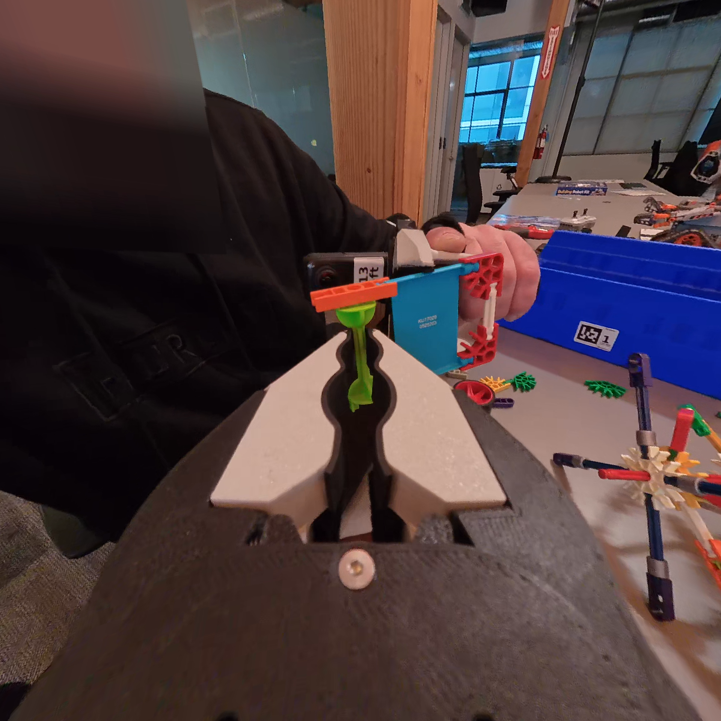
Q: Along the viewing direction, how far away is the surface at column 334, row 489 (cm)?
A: 7 centimeters
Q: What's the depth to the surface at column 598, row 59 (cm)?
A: 486 centimeters
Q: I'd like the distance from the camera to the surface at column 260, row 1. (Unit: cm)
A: 265 centimeters
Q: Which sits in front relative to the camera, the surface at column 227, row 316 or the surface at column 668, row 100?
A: The surface at column 227, row 316
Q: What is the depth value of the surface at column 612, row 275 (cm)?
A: 49 centimeters
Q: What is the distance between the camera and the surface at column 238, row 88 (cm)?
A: 270 centimeters
